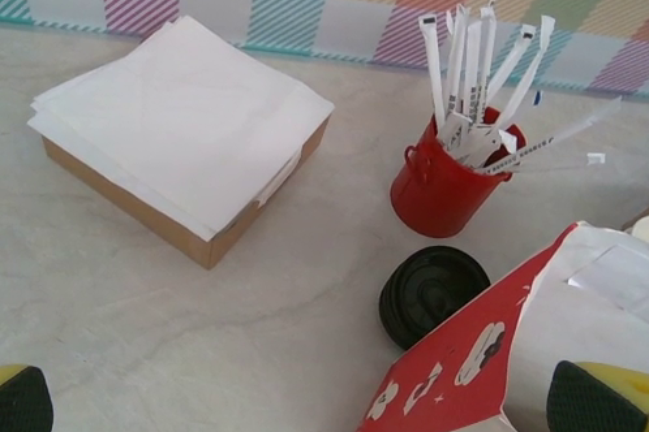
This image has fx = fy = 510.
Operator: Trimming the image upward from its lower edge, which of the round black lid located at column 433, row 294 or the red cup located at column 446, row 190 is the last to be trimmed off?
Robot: The red cup
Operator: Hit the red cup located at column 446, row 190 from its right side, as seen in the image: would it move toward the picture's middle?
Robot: Yes
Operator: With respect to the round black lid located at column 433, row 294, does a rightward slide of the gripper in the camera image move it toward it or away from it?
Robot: Toward it
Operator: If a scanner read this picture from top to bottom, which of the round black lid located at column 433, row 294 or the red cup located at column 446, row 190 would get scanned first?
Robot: The red cup
